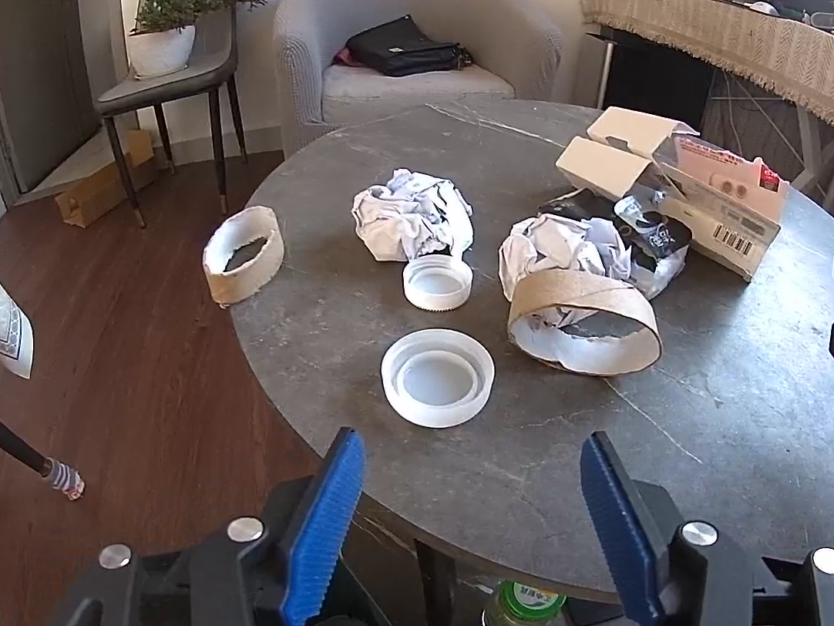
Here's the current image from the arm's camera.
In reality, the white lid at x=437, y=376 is 4.1 centimetres wide.
